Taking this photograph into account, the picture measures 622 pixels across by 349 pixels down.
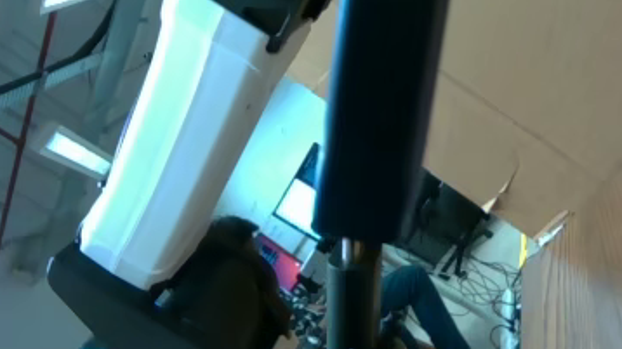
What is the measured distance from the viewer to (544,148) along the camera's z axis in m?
0.951

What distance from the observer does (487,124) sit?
98.7cm

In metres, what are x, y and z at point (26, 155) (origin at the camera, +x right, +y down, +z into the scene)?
(-2.209, -0.155, 4.647)

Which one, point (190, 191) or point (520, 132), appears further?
point (520, 132)

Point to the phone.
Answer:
(391, 40)

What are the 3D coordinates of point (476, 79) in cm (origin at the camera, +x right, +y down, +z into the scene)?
(29.0, -16.7, 95.7)

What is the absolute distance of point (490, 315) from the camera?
10.647 ft

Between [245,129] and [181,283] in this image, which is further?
[181,283]

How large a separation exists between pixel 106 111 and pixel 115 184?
169.53 inches

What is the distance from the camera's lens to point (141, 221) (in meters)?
0.323

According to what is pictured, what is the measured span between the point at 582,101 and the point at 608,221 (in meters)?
0.220

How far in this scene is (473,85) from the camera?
96.6 centimetres

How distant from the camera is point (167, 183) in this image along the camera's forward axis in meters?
0.307

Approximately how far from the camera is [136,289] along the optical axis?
34.3 centimetres

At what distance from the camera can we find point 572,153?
92.9 centimetres

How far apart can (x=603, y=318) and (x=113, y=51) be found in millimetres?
4015

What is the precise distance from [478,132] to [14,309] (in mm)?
5438

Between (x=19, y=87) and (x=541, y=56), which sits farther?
(x=19, y=87)
